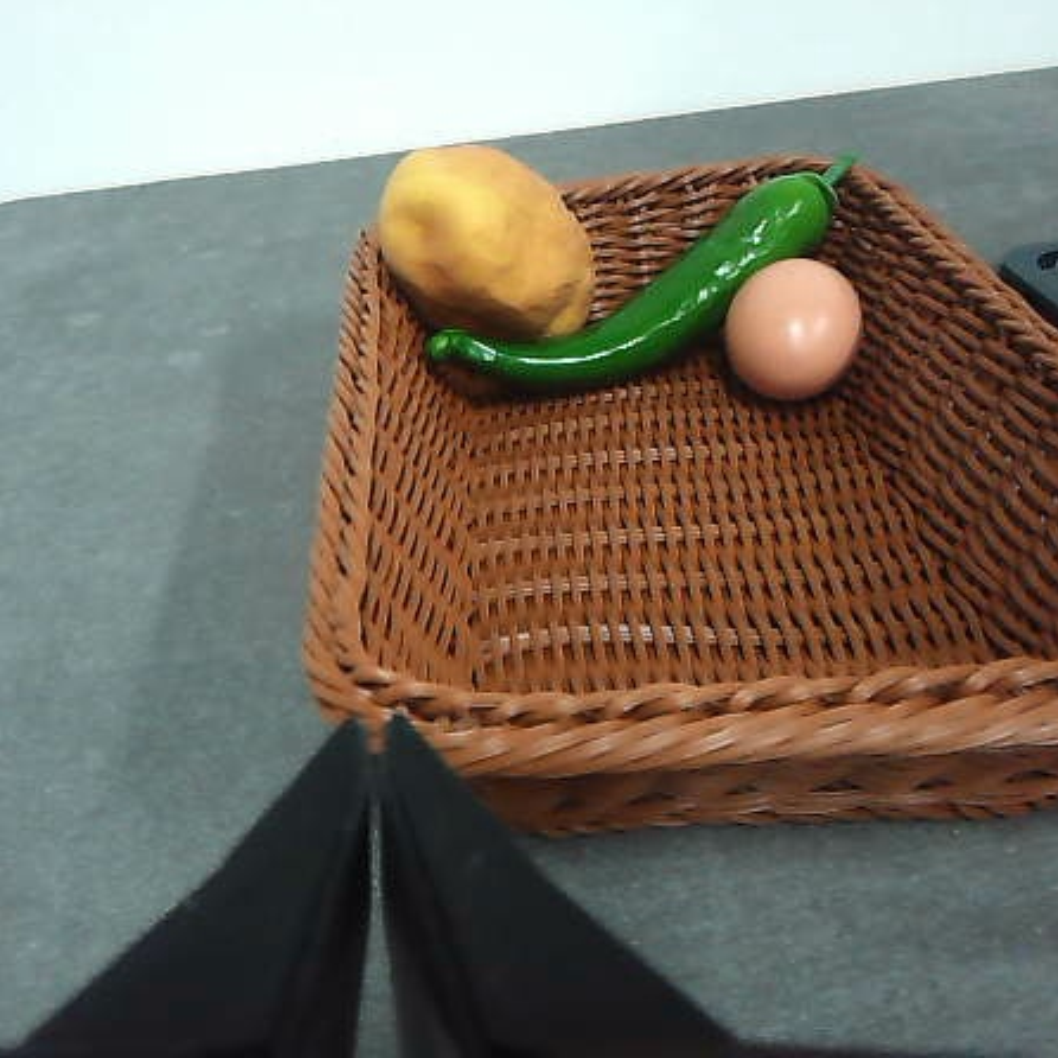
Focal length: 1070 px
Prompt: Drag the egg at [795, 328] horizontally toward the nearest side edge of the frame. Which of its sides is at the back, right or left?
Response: left

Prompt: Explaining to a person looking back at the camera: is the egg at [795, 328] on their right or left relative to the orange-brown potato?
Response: left

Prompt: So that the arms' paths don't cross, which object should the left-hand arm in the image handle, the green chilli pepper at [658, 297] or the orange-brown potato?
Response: the orange-brown potato

